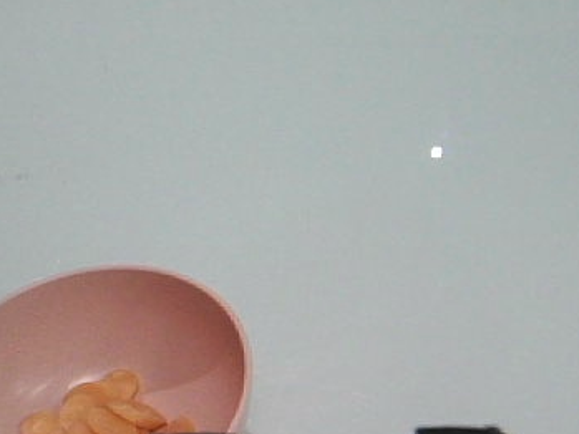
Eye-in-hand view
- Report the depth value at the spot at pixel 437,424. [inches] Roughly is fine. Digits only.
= 14
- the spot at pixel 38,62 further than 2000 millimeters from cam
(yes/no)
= no
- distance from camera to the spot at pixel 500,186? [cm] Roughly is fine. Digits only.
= 48
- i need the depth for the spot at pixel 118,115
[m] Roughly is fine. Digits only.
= 0.58
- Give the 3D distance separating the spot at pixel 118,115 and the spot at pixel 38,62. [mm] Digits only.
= 110
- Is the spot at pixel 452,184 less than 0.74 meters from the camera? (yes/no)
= yes
